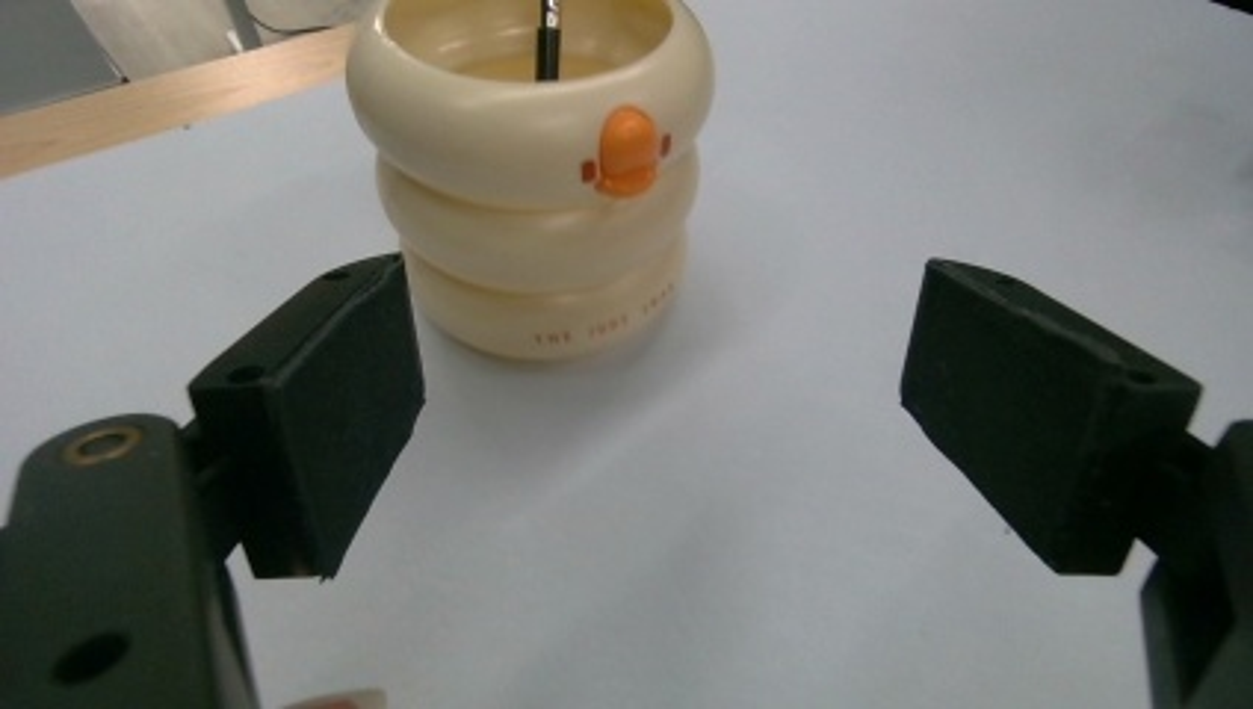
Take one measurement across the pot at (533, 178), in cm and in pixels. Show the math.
Actual span ~ 9.4 cm
Edge pixels: (379, 180), (695, 180)
Span in pixels = 695 - 379 = 316 px
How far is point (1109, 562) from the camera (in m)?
0.077
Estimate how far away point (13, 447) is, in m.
0.193
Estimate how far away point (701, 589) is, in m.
0.177
